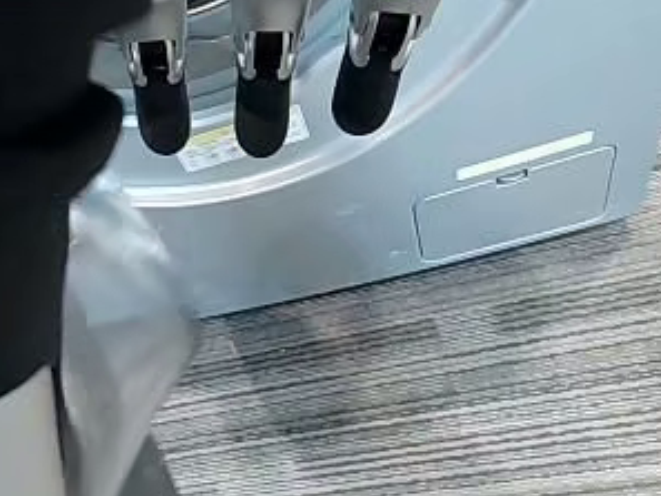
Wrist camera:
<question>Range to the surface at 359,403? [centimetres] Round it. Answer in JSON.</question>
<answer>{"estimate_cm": 62}</answer>
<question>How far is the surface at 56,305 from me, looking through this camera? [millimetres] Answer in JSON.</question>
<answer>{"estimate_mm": 67}</answer>
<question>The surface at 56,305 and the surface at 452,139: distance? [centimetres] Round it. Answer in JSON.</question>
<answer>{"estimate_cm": 46}</answer>
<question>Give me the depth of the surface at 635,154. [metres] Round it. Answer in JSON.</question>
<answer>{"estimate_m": 0.54}</answer>
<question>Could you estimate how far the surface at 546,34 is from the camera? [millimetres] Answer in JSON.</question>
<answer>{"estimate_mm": 456}</answer>
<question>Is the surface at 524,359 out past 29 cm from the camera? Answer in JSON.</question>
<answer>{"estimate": true}</answer>
